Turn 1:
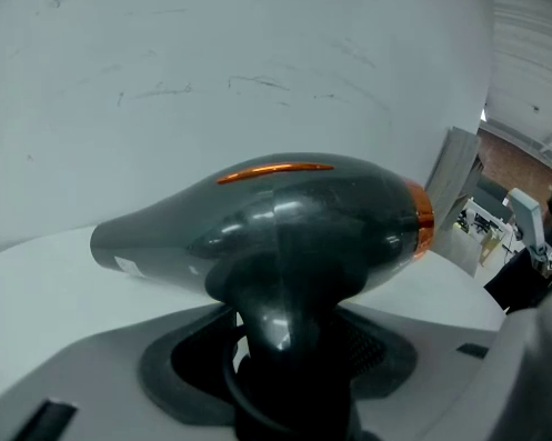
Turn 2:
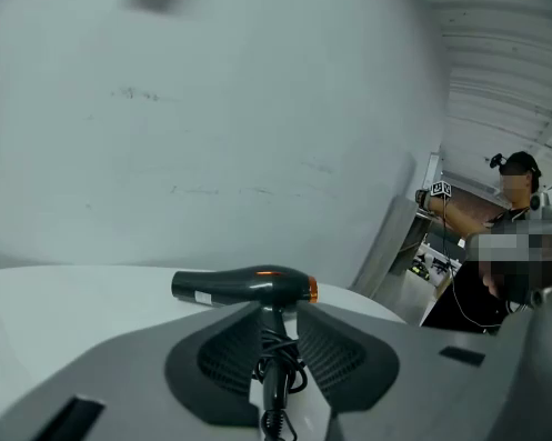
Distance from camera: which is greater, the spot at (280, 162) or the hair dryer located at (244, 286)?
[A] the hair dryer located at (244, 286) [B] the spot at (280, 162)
[B] the spot at (280, 162)

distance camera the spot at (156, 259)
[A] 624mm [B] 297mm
[B] 297mm

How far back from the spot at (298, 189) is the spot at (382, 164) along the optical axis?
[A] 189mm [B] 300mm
[A] 189mm

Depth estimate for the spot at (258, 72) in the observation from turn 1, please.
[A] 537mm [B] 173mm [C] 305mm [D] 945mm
[B] 173mm

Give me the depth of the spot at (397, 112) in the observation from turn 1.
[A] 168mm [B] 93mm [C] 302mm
[C] 302mm

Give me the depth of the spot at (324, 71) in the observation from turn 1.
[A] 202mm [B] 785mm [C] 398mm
[A] 202mm

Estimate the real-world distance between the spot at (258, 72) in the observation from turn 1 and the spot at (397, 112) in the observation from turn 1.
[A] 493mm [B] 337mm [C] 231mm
[B] 337mm

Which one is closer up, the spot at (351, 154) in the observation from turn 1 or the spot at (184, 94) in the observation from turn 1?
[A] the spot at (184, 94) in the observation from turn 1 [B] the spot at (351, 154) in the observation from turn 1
[A] the spot at (184, 94) in the observation from turn 1

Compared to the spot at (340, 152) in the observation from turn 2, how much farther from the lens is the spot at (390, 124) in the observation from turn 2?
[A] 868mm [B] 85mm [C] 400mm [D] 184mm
[B] 85mm

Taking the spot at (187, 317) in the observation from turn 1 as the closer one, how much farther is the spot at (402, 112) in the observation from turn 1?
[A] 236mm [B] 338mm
[A] 236mm

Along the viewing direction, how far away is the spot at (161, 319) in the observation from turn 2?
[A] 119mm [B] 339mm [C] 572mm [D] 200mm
[D] 200mm

